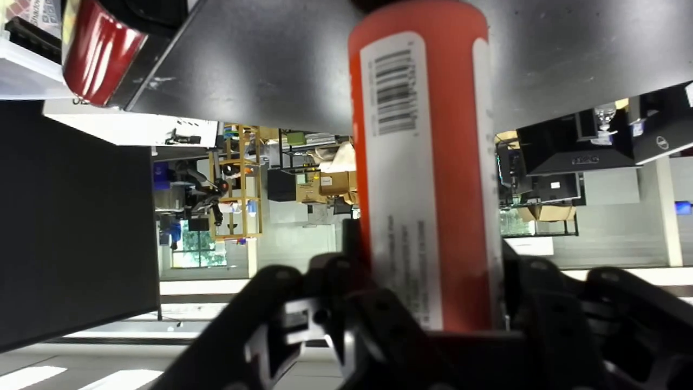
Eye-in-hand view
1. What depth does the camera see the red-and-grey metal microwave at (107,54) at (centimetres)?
16.6 centimetres
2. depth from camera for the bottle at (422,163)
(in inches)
4.8 inches
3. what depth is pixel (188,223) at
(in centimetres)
552.4 centimetres
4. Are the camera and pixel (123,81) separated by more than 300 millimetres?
No
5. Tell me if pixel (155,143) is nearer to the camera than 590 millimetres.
No
